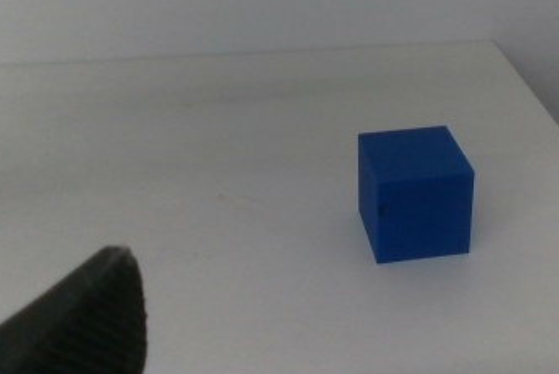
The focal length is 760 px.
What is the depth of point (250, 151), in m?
0.509
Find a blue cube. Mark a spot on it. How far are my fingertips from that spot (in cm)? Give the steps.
Where the fingertips would meet: at (378, 296), depth ≈ 11.9 cm
Blue cube: at (415, 173), depth ≈ 38.4 cm
Ahead = object depth - fingertip depth = 38.4 - 11.9 = 26.5 cm
Right of the fingertips ≈ 3.3 cm
Down from the fingertips ≈ 0.9 cm
Straight-line distance = √(ahead² + right² + down²) = √(26.5² + 3.3² + 0.9²) = 26.7 cm
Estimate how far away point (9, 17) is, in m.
0.627
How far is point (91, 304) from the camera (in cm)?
9.4
